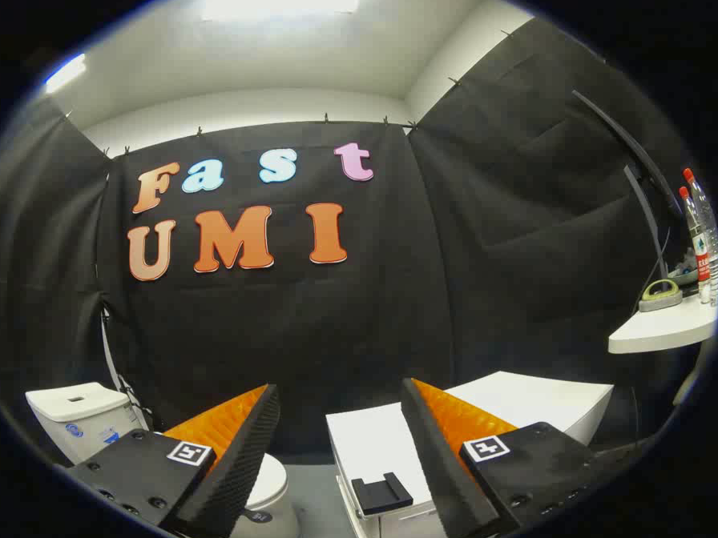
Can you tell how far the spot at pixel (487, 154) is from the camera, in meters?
0.874 meters.

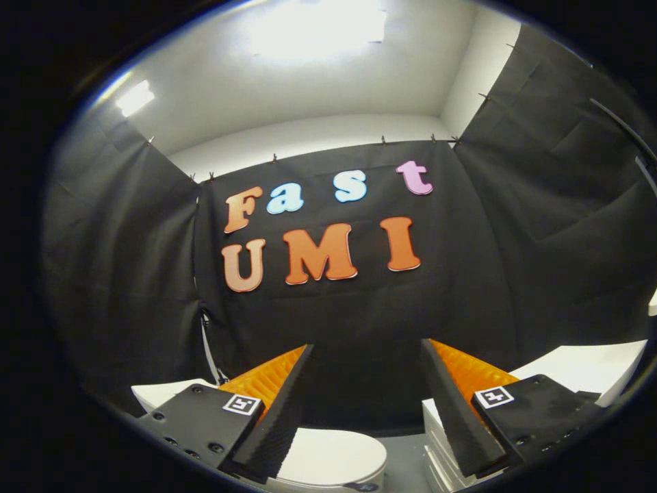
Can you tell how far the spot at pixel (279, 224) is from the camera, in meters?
1.131 meters.

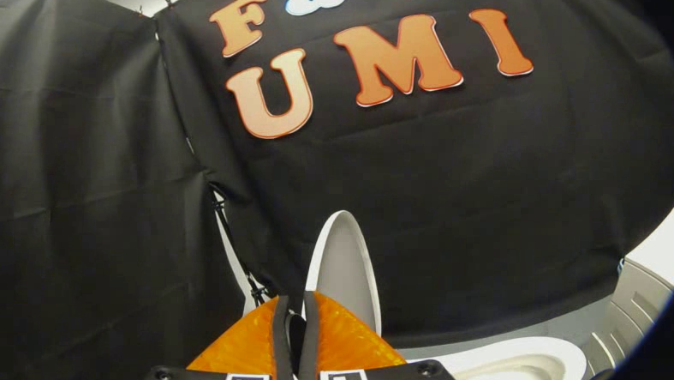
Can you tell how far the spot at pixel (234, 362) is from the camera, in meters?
0.073 meters.

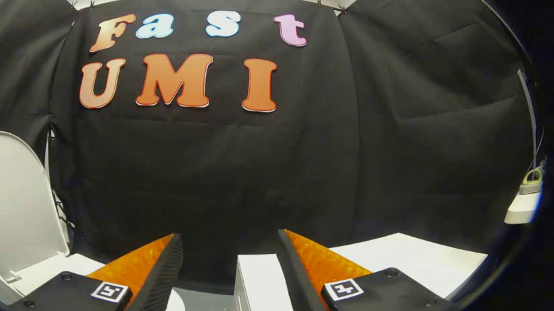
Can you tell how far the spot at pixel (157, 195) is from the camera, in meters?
0.648 meters.

